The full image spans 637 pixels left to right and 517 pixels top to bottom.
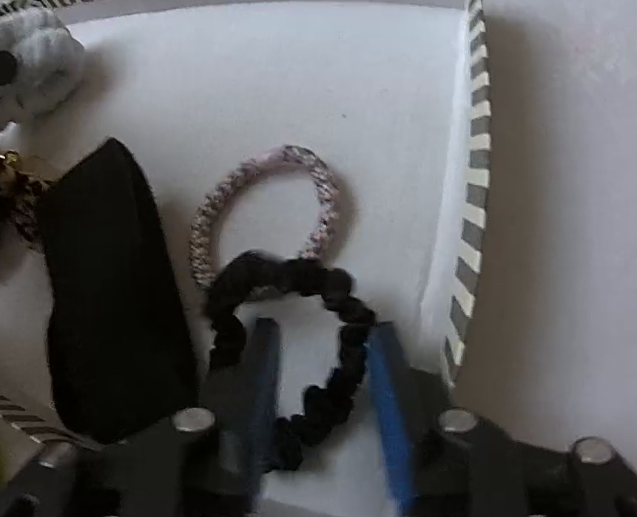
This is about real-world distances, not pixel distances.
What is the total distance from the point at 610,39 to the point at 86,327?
9.91 inches

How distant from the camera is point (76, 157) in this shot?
0.667 ft

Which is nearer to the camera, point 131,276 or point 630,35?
point 131,276

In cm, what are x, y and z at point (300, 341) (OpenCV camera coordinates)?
(-0.6, 2.8, 15.4)

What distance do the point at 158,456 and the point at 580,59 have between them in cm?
21.5

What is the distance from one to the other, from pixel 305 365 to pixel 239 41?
0.515 feet

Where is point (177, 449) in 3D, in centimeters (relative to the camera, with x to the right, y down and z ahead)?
(-2.4, 3.3, 7.0)

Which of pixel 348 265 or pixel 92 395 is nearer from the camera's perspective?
pixel 92 395

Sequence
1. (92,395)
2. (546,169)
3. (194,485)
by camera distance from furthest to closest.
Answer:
(546,169) → (92,395) → (194,485)

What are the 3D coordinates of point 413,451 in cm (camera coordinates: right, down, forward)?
(1.6, 3.3, 7.1)

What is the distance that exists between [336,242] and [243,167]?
1.90 inches

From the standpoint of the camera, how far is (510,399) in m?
0.14

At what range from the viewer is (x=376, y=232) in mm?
161

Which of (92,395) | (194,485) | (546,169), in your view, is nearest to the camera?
(194,485)

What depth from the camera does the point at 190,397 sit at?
13.8cm

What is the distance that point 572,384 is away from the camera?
131 millimetres

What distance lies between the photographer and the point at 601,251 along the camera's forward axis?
0.467ft

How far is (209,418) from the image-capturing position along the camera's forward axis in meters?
0.08

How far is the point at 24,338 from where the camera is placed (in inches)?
6.95

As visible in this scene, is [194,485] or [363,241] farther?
[363,241]

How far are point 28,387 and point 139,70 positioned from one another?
170 millimetres

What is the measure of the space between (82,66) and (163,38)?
0.05m

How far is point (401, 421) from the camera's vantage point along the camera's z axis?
80mm
